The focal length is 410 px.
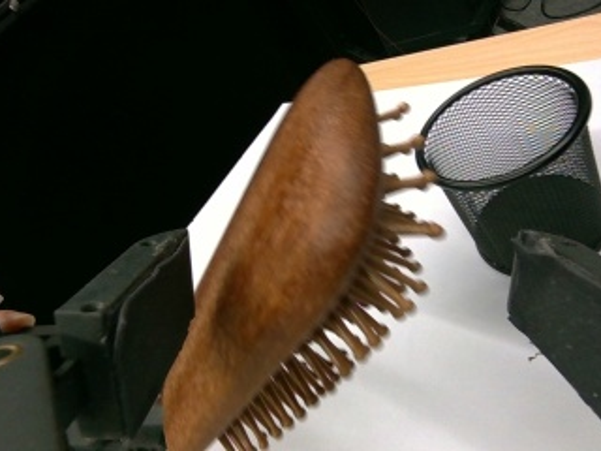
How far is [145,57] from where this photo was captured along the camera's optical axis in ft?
4.11

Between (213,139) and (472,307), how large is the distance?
1309 millimetres

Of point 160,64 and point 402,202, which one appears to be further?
point 160,64

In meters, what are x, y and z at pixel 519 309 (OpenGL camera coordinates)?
(0.050, -0.019, -0.092)

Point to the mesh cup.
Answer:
(517, 149)

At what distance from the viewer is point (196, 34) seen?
135.4 centimetres

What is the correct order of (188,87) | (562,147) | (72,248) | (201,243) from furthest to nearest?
1. (188,87)
2. (72,248)
3. (201,243)
4. (562,147)

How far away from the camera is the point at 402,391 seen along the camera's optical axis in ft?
0.86

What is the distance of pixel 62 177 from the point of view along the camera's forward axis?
1.15m

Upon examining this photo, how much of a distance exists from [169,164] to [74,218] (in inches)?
13.09

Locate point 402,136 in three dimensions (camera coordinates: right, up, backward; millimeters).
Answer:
(108, 94, -425)

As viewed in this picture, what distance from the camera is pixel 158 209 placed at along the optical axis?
4.438 feet

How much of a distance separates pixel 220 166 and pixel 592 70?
128.8 centimetres

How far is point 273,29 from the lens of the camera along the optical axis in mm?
1554

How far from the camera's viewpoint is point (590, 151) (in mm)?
205

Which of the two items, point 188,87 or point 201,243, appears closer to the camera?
point 201,243

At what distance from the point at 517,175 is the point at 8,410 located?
0.20m

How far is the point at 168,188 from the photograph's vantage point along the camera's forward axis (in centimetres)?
136.7
